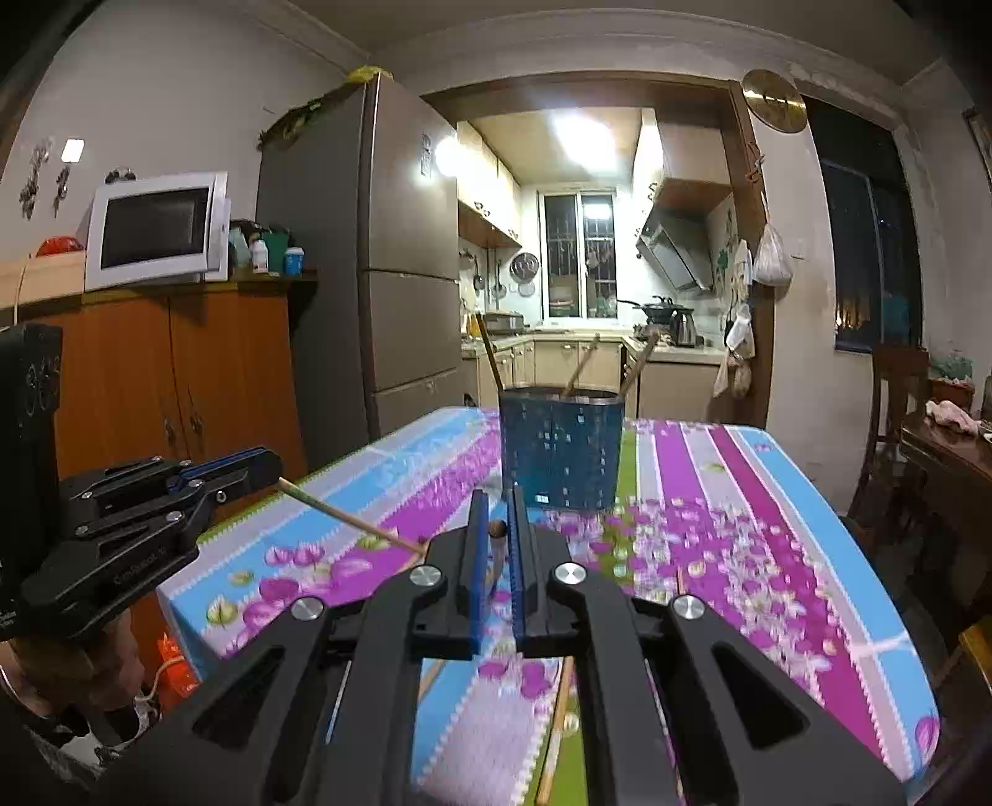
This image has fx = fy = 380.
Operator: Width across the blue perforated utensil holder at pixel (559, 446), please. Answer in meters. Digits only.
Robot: 0.140
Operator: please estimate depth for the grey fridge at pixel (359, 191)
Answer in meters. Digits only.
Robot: 0.924
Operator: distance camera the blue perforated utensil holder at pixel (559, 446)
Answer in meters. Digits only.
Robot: 0.431
